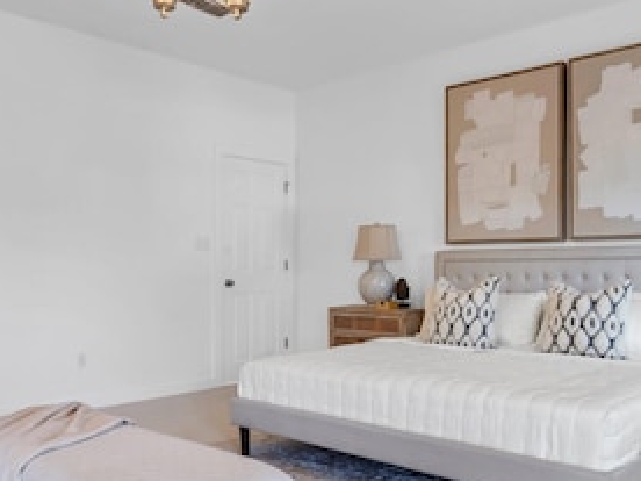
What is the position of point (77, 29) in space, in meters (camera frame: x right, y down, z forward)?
(-1.78, -1.54, 5.10)

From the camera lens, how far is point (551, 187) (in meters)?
4.84

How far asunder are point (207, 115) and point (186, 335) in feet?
6.34

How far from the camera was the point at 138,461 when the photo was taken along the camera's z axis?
2.01 metres

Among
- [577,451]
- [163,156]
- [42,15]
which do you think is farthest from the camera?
[163,156]

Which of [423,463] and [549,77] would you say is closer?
[423,463]

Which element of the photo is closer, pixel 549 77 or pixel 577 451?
pixel 577 451

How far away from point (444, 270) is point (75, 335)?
2.87 meters

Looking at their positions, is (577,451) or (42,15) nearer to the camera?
(577,451)

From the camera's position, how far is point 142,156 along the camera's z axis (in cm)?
556

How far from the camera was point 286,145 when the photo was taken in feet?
22.1

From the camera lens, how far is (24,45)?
4.86 m

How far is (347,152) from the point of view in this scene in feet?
20.7

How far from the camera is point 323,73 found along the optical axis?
20.4 ft

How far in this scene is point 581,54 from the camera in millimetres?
4757

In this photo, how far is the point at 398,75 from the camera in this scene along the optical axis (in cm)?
592

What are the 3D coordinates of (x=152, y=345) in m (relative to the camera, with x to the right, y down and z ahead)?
(-1.38, 0.87, 5.58)

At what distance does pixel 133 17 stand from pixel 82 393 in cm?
277

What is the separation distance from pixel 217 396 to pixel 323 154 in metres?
2.47

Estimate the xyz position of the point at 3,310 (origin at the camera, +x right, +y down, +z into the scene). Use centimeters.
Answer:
(-218, 49, 469)

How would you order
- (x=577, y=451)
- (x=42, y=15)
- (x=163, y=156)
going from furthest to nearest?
(x=163, y=156)
(x=42, y=15)
(x=577, y=451)

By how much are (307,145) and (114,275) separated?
7.65 feet

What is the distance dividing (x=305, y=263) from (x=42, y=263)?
2558 millimetres
